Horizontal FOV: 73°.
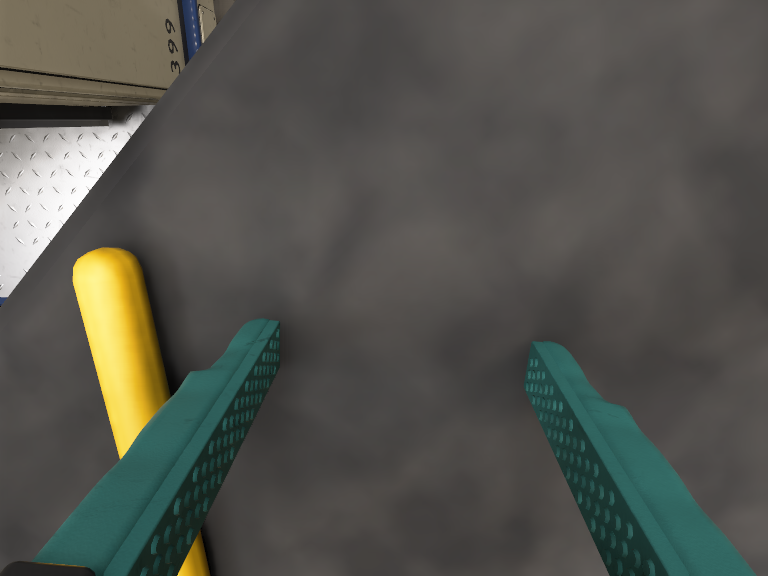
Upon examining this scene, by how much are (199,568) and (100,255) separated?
0.379 feet

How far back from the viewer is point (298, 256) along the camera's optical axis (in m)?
0.16

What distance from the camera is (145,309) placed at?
155mm

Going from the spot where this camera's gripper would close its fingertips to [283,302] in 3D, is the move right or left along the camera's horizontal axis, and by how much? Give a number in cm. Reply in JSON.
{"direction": "left", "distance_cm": 3.8}

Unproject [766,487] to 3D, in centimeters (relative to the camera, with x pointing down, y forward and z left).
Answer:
(6.9, 17.8, -13.2)

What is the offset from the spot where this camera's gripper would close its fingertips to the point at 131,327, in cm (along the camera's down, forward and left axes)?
(-1.0, -1.6, 8.0)

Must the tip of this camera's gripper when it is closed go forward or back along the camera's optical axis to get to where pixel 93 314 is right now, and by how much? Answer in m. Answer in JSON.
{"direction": "back", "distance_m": 0.020}

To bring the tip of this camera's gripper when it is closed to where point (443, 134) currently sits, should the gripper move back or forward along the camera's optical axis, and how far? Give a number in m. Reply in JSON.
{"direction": "back", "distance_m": 0.022}

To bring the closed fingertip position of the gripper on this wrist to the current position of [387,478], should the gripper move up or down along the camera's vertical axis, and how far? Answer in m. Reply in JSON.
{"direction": "down", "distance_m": 0.046}

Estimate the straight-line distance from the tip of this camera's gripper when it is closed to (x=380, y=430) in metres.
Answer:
0.03

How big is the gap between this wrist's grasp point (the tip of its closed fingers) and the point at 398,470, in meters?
0.04

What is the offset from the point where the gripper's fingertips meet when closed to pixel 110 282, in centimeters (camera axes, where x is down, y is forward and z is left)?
(-2.3, -2.2, 8.3)

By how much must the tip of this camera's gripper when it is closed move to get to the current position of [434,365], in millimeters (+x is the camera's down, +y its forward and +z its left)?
(4, 1, -10)

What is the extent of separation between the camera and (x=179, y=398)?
4.55 inches

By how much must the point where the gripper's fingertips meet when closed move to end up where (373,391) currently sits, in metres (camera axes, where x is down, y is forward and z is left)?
(0.013, 0.005, 0.010)

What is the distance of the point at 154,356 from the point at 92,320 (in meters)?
0.02

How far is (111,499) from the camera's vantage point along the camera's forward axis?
0.09m

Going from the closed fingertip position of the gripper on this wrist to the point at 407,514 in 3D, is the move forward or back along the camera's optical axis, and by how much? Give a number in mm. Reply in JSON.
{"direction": "forward", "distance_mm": 20}

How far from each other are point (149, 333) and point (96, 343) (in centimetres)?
1.4

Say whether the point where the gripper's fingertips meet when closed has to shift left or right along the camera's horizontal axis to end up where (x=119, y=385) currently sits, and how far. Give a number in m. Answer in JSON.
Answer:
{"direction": "left", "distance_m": 0.085}
